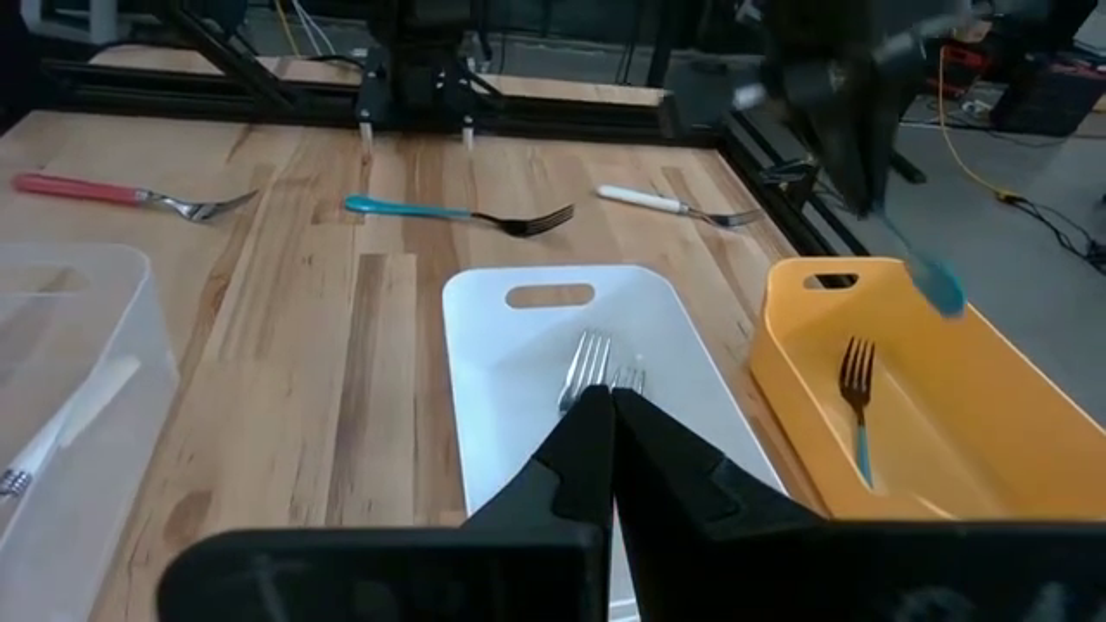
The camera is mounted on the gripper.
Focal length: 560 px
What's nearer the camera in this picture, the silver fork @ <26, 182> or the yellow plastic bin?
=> The yellow plastic bin.
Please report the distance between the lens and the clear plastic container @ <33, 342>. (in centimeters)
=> About 33.4 centimetres.
